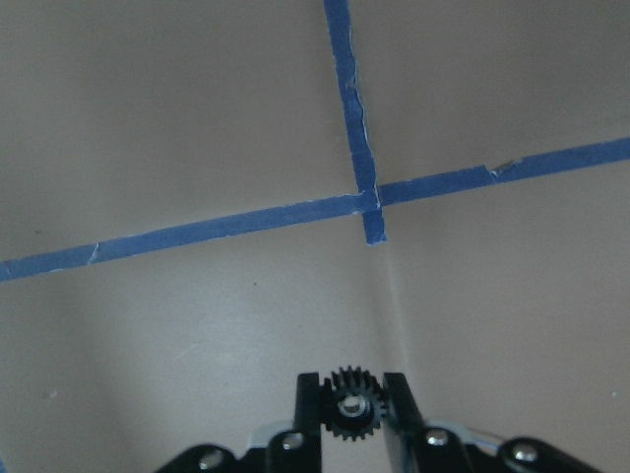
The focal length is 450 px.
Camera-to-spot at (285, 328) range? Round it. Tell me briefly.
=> It's 9 inches away.
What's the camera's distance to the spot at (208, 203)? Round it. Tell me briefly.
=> About 9 inches.
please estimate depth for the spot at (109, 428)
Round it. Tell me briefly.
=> About 10 inches.
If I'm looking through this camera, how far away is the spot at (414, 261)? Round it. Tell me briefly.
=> That's 9 inches.
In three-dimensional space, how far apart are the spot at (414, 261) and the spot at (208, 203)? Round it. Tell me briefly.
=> roughly 4 inches
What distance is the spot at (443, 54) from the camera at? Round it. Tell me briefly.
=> The spot at (443, 54) sits about 8 inches away.
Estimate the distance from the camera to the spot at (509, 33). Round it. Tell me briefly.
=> It's 8 inches away.
